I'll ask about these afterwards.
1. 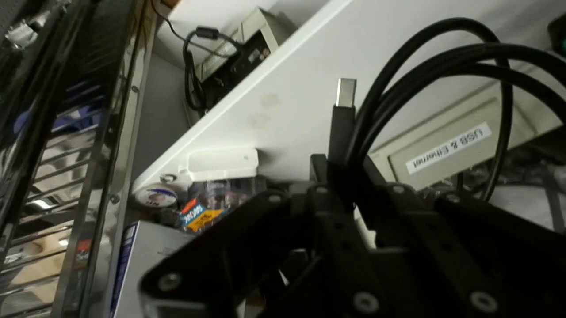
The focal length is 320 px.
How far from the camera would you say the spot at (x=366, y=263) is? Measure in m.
0.079m.
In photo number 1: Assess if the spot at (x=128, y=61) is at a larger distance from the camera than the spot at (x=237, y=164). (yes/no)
Yes.
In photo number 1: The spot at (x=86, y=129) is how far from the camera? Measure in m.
0.450m.
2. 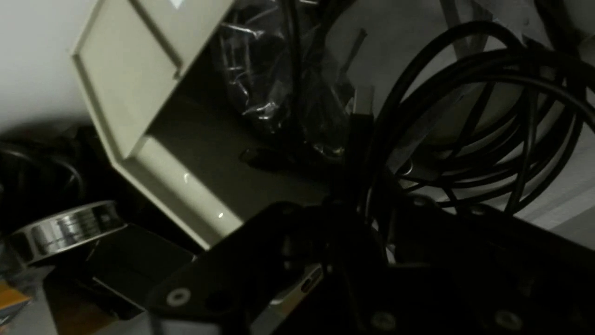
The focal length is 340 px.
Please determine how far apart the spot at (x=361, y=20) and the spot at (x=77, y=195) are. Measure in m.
0.215m.
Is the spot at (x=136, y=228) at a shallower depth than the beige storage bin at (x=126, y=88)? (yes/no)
No.
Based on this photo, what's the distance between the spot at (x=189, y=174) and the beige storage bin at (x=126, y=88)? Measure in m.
0.044m.
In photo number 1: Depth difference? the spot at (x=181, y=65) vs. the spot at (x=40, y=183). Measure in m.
0.175m.
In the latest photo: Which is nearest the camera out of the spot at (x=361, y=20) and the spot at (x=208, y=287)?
The spot at (x=208, y=287).
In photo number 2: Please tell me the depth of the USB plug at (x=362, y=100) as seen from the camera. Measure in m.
0.158m.
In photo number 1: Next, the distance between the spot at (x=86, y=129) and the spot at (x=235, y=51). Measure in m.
0.240m.
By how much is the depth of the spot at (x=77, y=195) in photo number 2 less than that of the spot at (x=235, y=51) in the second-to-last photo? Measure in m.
0.273m.
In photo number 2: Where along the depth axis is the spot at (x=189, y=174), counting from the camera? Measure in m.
0.148m.
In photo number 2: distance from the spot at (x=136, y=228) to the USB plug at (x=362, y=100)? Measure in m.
0.180m.
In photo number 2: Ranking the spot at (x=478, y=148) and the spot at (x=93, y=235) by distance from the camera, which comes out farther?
The spot at (x=478, y=148).
